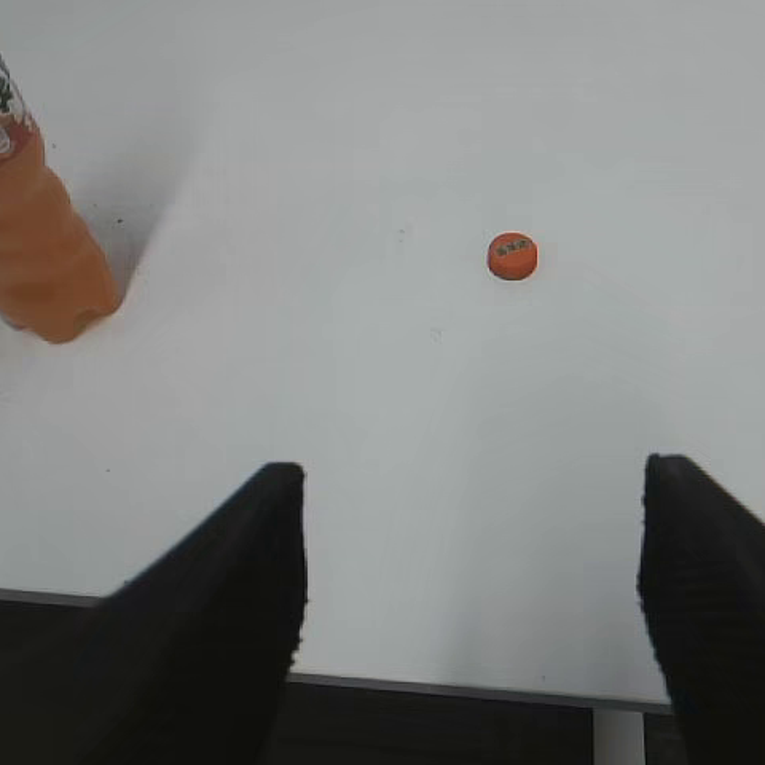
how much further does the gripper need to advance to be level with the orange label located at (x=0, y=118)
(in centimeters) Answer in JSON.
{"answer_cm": 25.2}
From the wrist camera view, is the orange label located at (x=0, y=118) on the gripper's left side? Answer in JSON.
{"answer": true}
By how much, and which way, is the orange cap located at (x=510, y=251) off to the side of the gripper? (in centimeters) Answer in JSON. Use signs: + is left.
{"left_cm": -2.6}
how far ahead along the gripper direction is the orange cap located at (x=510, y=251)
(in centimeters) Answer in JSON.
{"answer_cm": 33.5}
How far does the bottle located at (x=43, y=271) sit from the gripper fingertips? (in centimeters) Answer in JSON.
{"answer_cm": 35.1}
